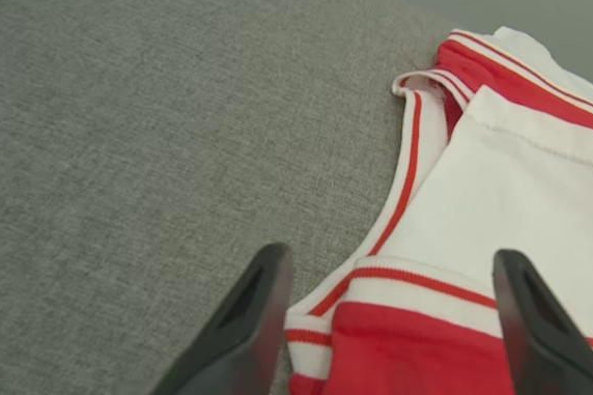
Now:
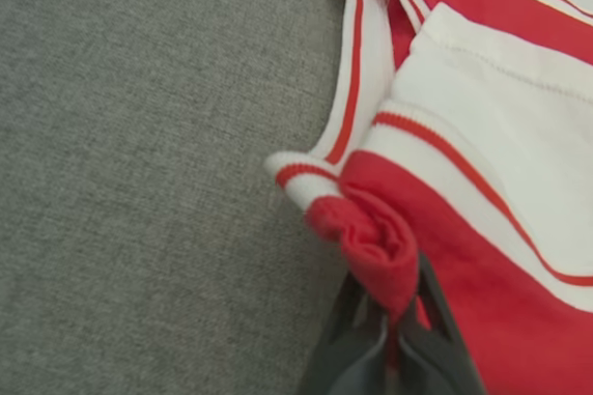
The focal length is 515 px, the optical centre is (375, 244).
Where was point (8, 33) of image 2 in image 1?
out of view
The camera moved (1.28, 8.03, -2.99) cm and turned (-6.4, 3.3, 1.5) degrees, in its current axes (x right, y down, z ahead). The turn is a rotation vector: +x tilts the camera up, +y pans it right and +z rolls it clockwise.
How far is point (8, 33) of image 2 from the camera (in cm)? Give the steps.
Same point in image 1: out of view, so can't triangulate
Depth by eye ≈ 13.2 cm
